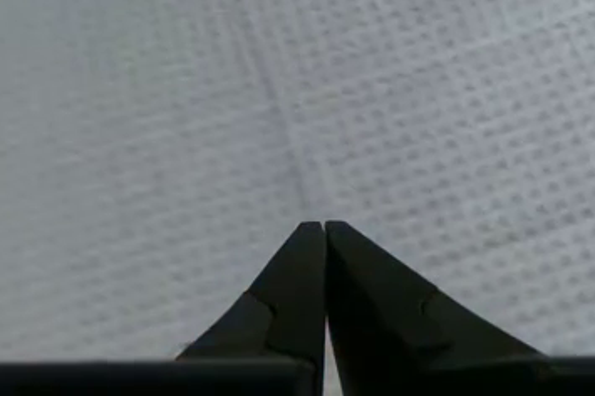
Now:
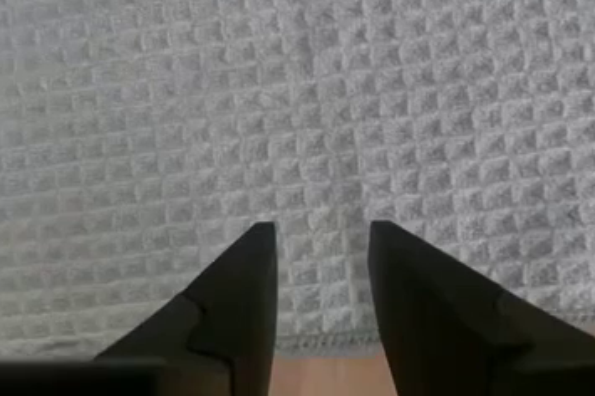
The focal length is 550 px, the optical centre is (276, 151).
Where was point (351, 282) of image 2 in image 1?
out of view
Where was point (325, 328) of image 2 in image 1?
out of view
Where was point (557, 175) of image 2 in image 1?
out of view
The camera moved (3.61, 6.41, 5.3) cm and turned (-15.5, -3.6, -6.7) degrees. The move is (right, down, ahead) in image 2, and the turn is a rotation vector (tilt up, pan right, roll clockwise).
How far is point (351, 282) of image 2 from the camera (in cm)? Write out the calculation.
Same point in image 1: out of view, so can't triangulate
Depth ≈ 14.3 cm
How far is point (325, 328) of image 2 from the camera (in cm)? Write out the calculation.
Same point in image 1: out of view, so can't triangulate
Depth ≈ 14.3 cm
